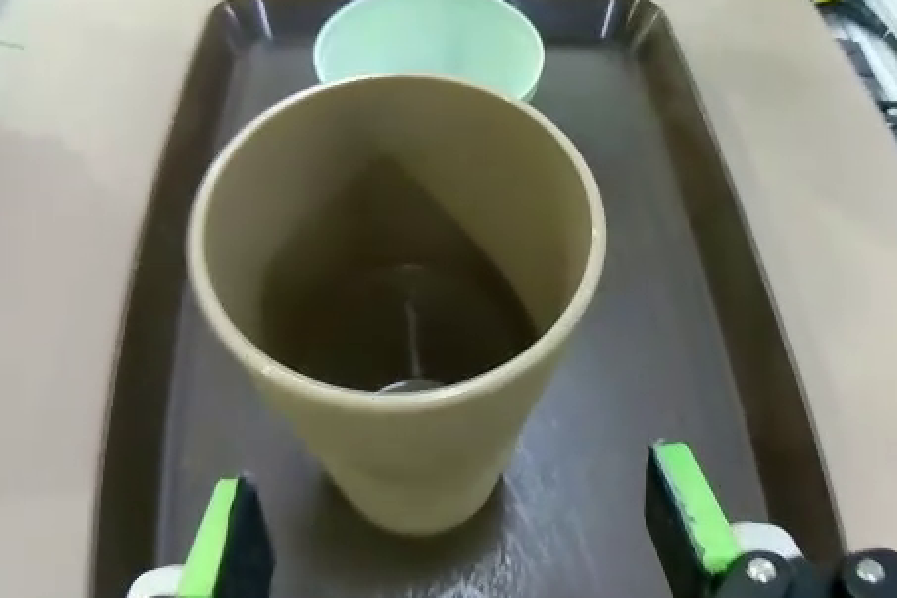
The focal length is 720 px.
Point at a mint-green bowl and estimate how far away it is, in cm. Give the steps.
Position in the image: (448, 28)
Edges: (323, 26), (544, 45)
Size in pixels = √((544 - 323)² + (45 - 26)²) = 222 px
Real size ≈ 11.4 cm
Depth = focal length × real size / size in pixels = 720 × 11.4 / 222 = 37.0 cm
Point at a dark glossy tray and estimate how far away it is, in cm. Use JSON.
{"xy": [551, 581], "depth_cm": 25.3}
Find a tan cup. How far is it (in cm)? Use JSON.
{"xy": [393, 230], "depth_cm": 23.4}
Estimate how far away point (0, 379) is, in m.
0.275
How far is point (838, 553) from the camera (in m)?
0.241
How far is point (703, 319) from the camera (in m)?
0.332
